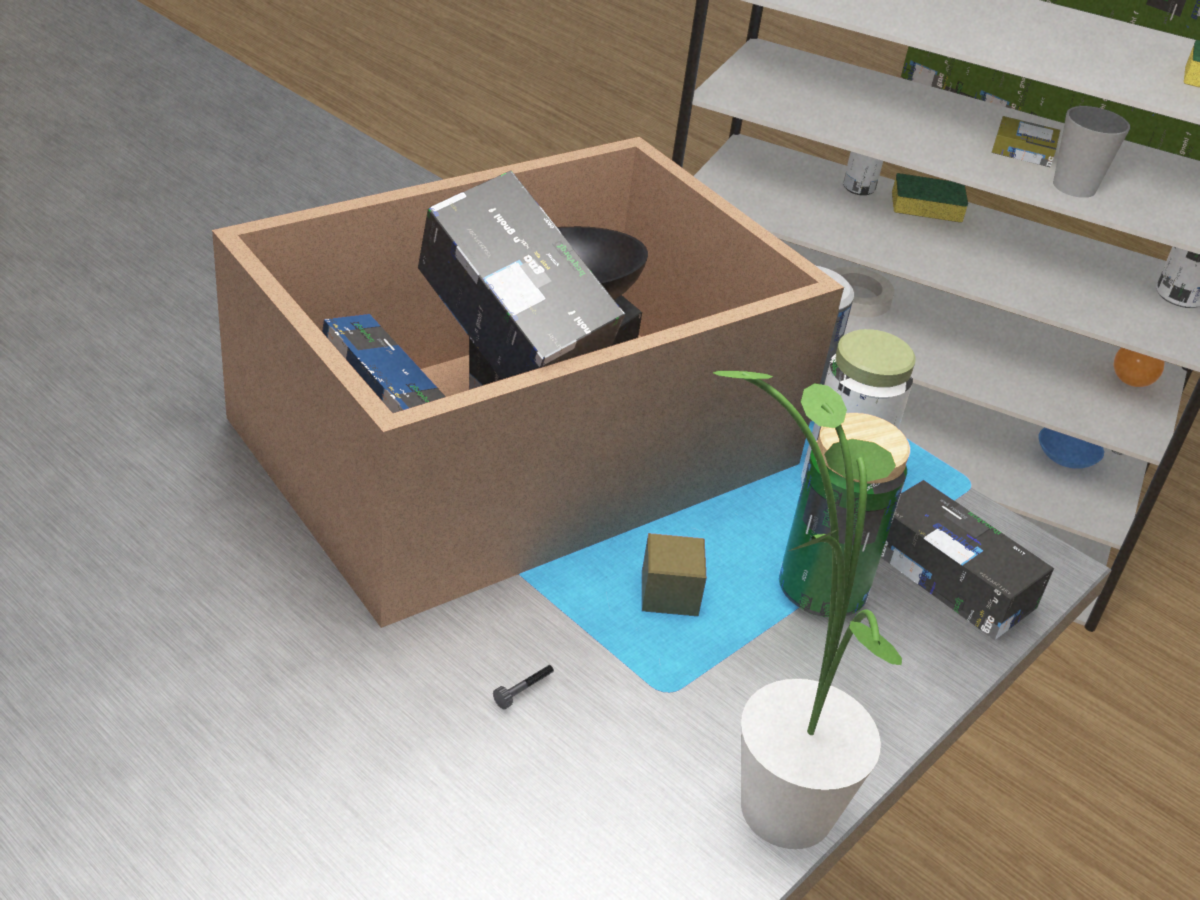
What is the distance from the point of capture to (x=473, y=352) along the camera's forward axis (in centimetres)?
108.1

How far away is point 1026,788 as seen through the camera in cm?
197.7

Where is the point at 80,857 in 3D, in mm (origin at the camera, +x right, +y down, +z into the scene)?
(-293, 230, 787)

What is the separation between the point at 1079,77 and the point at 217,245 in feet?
4.15

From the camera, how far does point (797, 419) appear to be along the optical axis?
27.73 inches

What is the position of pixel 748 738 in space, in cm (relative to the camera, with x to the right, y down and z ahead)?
(8.6, 16.8, 81.0)

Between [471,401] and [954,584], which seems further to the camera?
[954,584]

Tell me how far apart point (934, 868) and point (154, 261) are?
1263 millimetres

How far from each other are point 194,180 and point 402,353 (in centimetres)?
48.4

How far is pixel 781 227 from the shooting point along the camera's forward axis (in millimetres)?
2115

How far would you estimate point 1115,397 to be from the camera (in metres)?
2.15

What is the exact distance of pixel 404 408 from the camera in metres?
0.97

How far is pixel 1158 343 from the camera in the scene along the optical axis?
1970 mm

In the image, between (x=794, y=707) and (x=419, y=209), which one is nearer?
(x=794, y=707)

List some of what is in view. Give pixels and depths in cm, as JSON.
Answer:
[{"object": "cube", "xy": [673, 574], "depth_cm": 96.0}, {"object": "jar", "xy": [812, 518], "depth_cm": 95.1}]

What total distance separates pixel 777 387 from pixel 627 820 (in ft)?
1.19

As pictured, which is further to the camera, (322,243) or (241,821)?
(322,243)

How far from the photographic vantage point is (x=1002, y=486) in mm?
2226
